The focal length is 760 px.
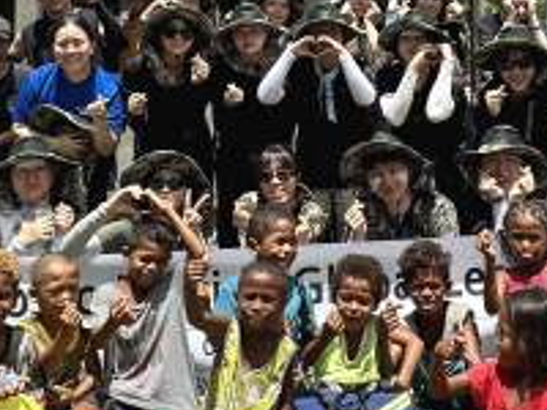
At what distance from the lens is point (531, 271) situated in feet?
12.1

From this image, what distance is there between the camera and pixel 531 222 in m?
3.65

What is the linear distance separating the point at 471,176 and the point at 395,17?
1.55m

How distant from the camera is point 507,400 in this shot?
9.57 ft

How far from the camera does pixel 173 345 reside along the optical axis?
159 inches

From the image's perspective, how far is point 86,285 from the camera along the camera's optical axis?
4617mm

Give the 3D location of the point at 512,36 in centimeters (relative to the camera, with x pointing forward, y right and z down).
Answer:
(466, 153, -106)

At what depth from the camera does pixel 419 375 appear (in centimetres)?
372

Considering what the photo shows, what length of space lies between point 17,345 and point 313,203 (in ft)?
6.36

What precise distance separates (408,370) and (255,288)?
2.67ft

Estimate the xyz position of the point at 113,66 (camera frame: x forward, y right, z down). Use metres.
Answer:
(7.43, -1.48, -1.31)

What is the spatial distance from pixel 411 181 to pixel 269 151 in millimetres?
877

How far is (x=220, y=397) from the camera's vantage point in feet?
10.9

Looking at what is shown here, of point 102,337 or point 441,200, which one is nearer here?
point 102,337

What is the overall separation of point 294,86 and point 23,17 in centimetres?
523

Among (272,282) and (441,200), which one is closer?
(272,282)

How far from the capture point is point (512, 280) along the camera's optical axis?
12.2ft

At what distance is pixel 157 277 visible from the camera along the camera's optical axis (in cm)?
395

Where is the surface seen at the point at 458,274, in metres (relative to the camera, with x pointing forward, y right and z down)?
(4.43, 1.12, 0.42)

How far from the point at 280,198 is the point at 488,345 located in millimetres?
1513
